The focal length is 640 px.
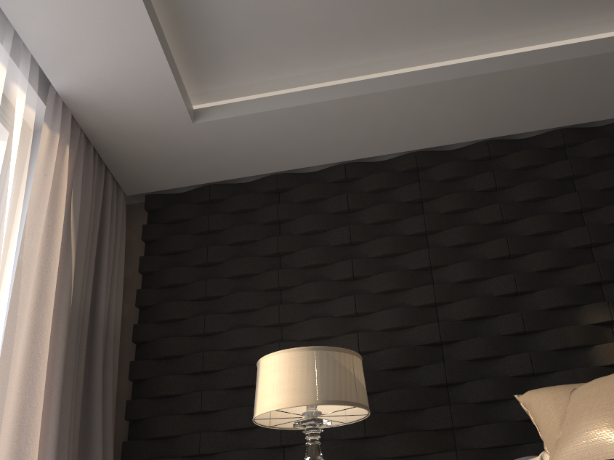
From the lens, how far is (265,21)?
2.91m

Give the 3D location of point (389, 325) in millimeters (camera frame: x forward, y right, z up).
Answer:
(3116, 407, -471)

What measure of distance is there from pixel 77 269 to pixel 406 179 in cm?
173

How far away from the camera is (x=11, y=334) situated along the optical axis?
8.26ft

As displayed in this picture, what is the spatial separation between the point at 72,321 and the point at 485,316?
74.9 inches

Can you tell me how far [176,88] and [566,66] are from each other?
6.02 feet

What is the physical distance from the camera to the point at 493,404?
9.40ft

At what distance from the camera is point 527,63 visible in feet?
9.64

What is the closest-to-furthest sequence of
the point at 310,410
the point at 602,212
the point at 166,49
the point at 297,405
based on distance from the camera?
the point at 297,405
the point at 310,410
the point at 166,49
the point at 602,212

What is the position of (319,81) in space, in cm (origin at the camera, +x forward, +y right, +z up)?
(327, 7, 76)

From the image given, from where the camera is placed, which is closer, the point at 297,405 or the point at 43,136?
the point at 297,405

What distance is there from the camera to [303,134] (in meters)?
3.37

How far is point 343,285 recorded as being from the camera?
130 inches

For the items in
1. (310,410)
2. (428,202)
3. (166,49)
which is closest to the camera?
(310,410)

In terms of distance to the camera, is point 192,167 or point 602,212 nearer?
point 602,212

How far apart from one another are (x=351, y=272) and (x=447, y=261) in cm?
50

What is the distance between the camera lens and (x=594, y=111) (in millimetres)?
3250

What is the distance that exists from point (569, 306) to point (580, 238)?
36 centimetres

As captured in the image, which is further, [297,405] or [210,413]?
[210,413]

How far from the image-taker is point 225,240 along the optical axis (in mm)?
3593

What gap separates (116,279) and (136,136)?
777mm

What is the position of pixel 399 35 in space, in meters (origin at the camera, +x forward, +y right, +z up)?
(3.00, 0.44, 0.92)

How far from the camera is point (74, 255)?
9.73ft
